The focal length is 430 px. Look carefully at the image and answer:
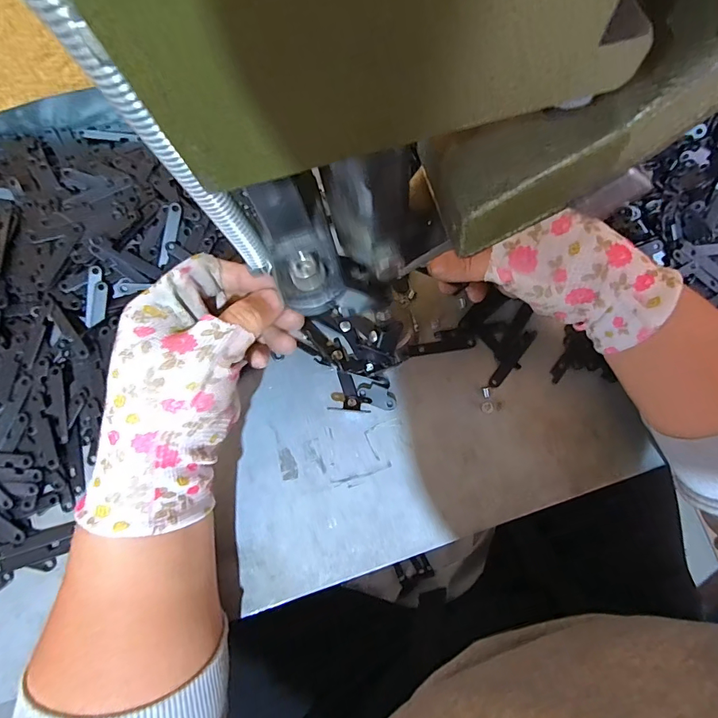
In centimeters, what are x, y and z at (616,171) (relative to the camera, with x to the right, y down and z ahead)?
(7.2, -5.2, 10.9)

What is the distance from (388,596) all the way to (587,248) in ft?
1.61

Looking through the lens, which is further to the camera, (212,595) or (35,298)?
(35,298)

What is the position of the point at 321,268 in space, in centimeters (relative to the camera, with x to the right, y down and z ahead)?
(-1.3, -3.5, 16.4)

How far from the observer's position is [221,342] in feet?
0.73

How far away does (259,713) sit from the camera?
42.3 centimetres

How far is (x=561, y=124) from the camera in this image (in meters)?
0.11

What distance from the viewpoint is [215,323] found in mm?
224

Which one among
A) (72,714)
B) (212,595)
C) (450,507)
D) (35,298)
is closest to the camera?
(72,714)

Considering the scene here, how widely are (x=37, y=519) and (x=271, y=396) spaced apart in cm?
16.4

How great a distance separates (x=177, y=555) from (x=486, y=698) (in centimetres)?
18.9

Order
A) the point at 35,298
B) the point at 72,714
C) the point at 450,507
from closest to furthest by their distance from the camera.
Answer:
the point at 72,714 < the point at 450,507 < the point at 35,298

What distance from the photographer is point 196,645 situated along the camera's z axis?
9.38 inches

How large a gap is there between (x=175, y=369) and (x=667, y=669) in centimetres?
30.9

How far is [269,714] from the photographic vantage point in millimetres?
419

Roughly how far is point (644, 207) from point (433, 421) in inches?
9.00

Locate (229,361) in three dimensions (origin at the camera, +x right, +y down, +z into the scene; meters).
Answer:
(-0.063, 0.001, 0.225)

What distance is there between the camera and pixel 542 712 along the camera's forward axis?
21.3 cm

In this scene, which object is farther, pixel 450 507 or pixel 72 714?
pixel 450 507

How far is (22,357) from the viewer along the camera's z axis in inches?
12.67

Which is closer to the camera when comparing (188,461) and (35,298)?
(188,461)

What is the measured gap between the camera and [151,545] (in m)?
0.23

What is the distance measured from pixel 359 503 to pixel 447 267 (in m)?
0.17
